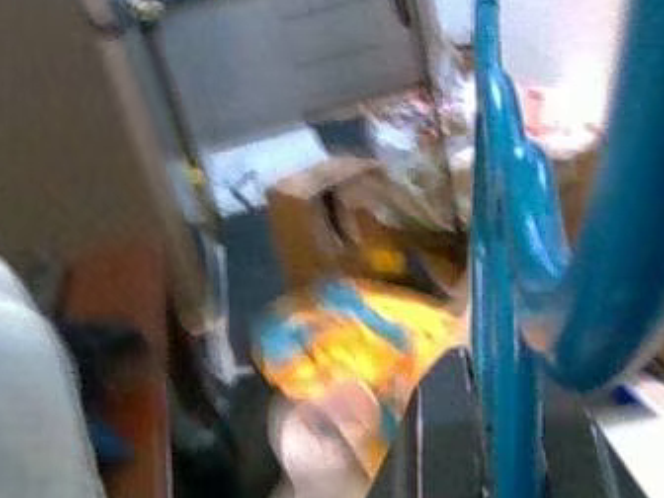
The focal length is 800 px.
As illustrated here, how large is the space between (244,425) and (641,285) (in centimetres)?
82.0

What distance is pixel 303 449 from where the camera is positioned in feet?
2.455

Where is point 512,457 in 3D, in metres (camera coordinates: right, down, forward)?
(0.016, 0.019, 0.070)

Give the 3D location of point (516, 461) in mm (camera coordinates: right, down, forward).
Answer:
(17, 19, 70)

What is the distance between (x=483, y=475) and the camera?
0.240 feet

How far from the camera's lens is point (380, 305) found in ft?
2.911

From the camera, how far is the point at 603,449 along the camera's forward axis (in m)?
0.075

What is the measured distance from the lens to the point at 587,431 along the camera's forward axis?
0.250 feet

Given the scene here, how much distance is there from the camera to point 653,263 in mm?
52

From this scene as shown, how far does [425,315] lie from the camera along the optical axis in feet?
2.803

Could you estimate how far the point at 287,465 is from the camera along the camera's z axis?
0.747 meters

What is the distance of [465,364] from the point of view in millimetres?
90

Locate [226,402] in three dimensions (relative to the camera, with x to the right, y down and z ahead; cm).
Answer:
(-11.2, 16.5, 87.3)
